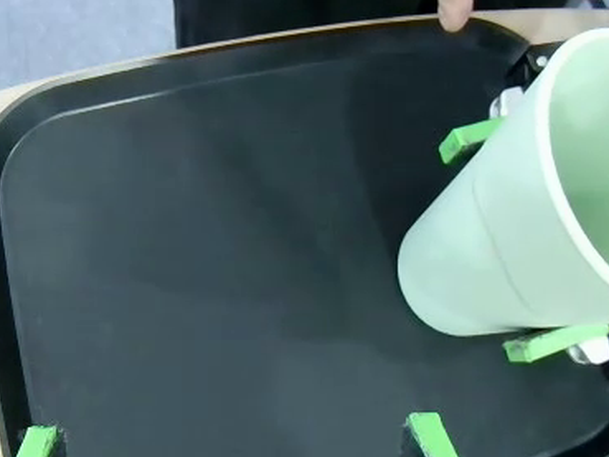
Tell me the distance from the viewpoint to the point at (103, 50). Round it. 1.25 m
In this picture, how far from the camera is the point at (373, 424)? Round it. 0.28 m
Which would the camera see as farther away: the point at (330, 436) or the point at (603, 299)? The point at (330, 436)
How far does the point at (106, 370) lie from the point of view of this shot? Round it. 0.26 m
What's the camera's distance to the point at (124, 228)? Round it. 0.29 m
Find the distance between the point at (330, 436) and the point at (603, 299). Round it. 0.16 m
is the point at (322, 294) further away than 0.6 m from cam No
